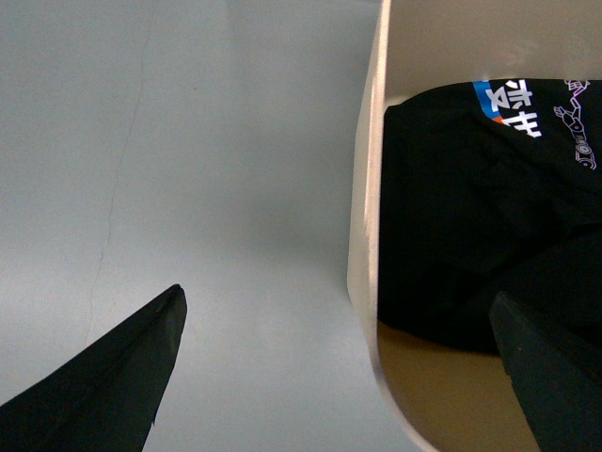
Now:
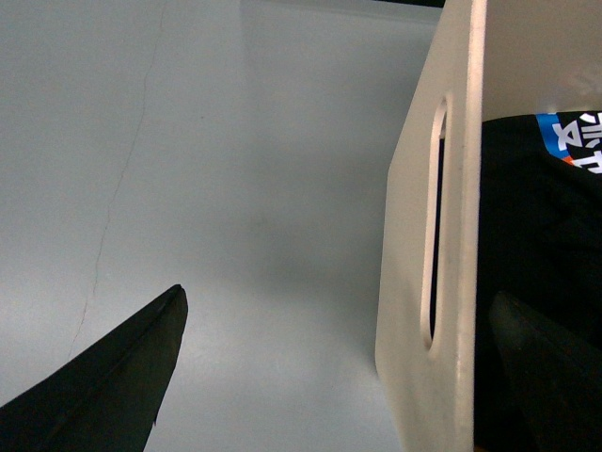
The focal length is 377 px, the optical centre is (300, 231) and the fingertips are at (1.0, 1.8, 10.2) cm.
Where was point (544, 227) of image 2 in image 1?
[477, 172]
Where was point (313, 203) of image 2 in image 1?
[295, 170]
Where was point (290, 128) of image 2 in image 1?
[272, 103]
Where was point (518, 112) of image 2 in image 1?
[460, 80]
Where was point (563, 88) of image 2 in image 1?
[495, 60]
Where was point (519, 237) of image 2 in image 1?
[458, 182]
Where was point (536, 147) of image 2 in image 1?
[473, 110]
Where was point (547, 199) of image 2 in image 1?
[480, 150]
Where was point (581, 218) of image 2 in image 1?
[506, 166]
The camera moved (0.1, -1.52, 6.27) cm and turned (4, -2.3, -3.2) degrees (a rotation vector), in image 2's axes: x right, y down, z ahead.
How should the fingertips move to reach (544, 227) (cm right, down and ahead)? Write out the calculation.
Match in image 1: (477, 172)
Lens distortion: small
Without the rotation = (477, 172) rotated by (-4, 2.3, 3.2) degrees = (497, 208)
Disparity in x = 497 − 544 = -47 px
Pixels from centre = 497 − 300 = 197 px
Depth = (focal length × move right − pixels from centre × move ahead) ÷ disparity = (377 × 0.1 − 197 × 6.27) ÷ (-47) = (37.7 − 1235.19) ÷ (-47) = -1197.49 ÷ (-47) = 25.5 cm
Right of the camera ≈ 16.7 cm
Down from the camera ≈ -0.3 cm
From the fingertips = (right, down, depth) − fingertips = (16.7, -0.3, 25.5) − (1.0, 1.8, 10.2) = (15.7, -2.1, 15.3) cm
Is that point where the fingertips would close? no
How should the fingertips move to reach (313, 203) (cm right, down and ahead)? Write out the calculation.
Match in image 1: (295, 170)
Lens distortion: small
Without the rotation = (295, 170) rotated by (-4, 2.3, 3.2) degrees = (313, 197)
Disparity in y = 197 − 203 = -6 px, too small to triangulate
Estimated depth ≈ 32.1 cm
Right of the camera = (x − centre x) × depth ÷ focal length = (313 − 300) × 32.1 ÷ 377 = 1.1 cm
Down from the camera = (y − centre y) × depth ÷ focal length = (203 − 231) × 32.1 ÷ 377 = -2.4 cm
From the fingertips = (right, down, depth) − fingertips = (1.1, -2.4, 32.1) − (1.0, 1.8, 10.2) = (0.1, -4.2, 21.9) cm
Is that point where the fingertips would close? no
